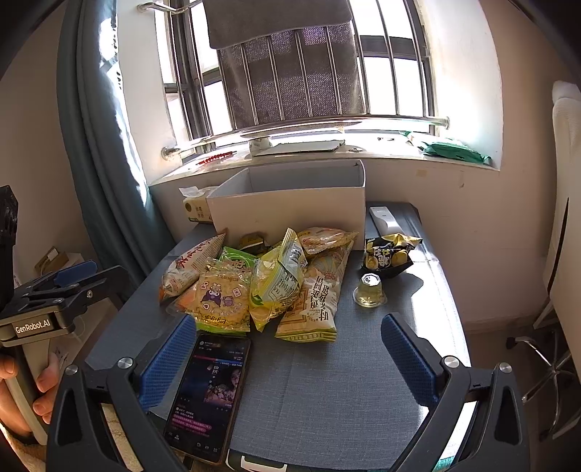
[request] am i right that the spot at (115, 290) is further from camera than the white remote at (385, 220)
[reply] Nope.
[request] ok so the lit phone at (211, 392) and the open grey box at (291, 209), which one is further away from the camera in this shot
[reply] It's the open grey box.
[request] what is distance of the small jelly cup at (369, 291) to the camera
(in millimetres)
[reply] Roughly 282 mm from the viewpoint.
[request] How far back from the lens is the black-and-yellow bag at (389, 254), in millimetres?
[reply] It's roughly 296 mm from the lens.
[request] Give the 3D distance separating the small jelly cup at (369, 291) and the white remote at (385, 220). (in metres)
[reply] About 0.199 m, straight-line.
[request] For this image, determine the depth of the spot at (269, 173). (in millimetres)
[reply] The depth is 546 mm.
